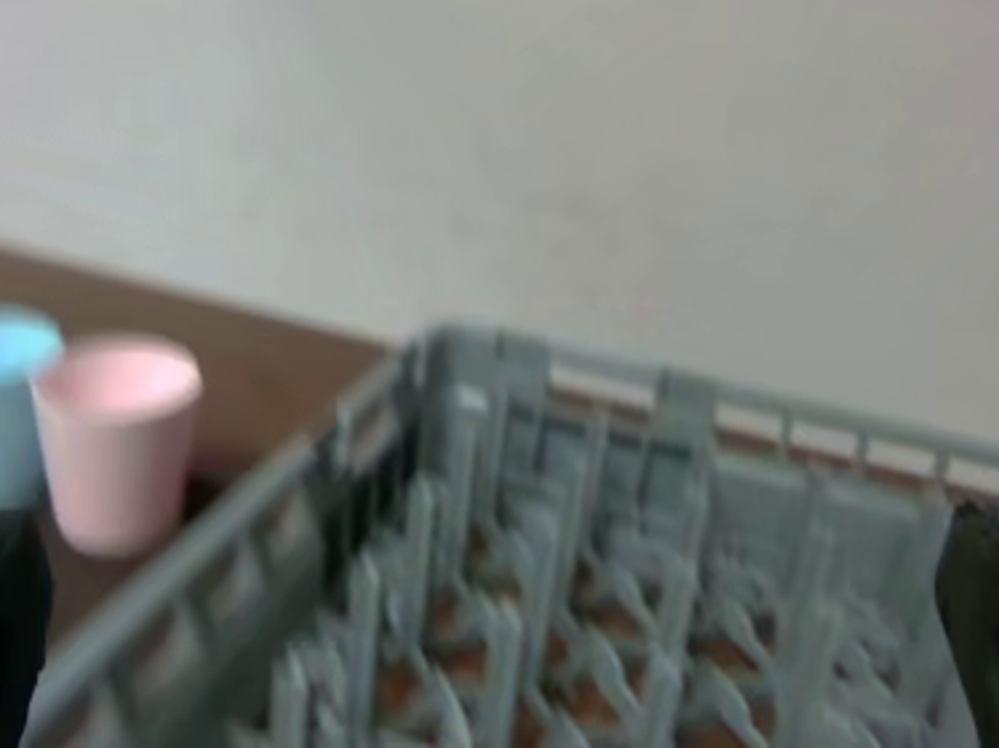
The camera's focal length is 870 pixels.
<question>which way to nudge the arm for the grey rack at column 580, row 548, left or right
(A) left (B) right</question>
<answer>(B) right</answer>
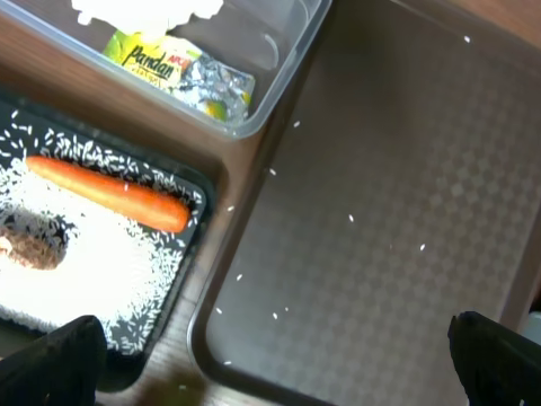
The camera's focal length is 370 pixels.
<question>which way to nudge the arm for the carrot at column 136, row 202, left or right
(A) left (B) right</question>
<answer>(A) left</answer>
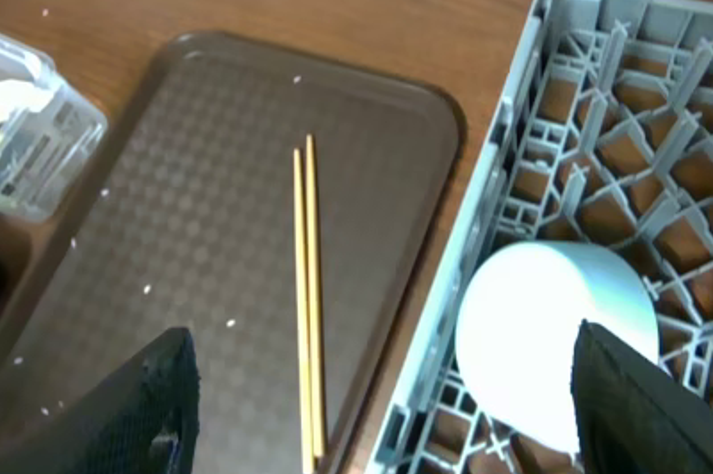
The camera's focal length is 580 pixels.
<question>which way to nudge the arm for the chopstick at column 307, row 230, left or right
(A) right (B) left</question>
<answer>(B) left</answer>
